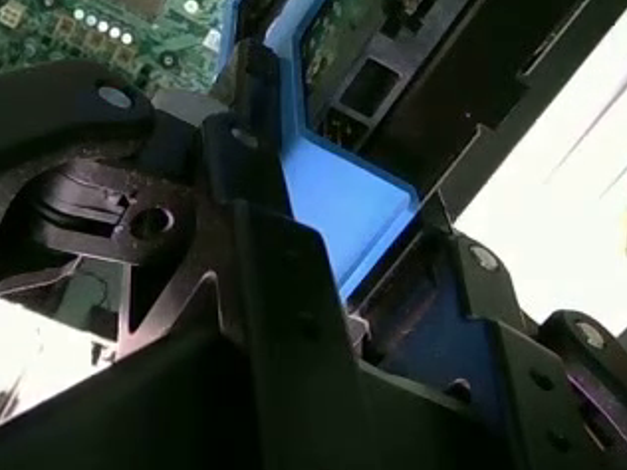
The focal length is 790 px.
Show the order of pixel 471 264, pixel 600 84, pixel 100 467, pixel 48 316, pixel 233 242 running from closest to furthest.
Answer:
pixel 100 467 → pixel 233 242 → pixel 471 264 → pixel 48 316 → pixel 600 84

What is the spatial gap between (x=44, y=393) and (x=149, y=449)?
1.951 feet

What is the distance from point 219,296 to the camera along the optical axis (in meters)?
0.090

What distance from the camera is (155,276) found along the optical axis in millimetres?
112

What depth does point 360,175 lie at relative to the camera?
5.19 inches

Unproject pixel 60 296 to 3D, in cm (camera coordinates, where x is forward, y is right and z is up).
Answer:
(37.2, -12.1, -2.9)

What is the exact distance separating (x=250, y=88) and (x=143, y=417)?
0.273 ft

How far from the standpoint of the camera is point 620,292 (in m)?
0.588

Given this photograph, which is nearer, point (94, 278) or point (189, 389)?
point (189, 389)

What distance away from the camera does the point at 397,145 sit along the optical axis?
14.2 centimetres

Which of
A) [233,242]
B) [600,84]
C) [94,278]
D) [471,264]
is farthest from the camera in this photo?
[600,84]

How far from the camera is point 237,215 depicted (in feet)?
0.310

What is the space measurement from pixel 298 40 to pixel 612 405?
0.090 meters

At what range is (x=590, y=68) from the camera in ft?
1.592

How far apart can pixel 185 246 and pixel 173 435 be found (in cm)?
4.5

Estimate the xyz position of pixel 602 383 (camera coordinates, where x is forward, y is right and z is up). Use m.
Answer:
(0.118, 0.042, -0.021)

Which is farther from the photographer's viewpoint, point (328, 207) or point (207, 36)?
point (207, 36)

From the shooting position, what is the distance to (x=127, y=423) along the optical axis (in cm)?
7.1

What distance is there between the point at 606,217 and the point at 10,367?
45.3cm

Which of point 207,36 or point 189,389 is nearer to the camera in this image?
point 189,389

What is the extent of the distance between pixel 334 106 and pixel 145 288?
0.051m

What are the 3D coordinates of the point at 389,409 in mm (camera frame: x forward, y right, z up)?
(90, 8, -19)

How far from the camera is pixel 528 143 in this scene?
51.4 cm
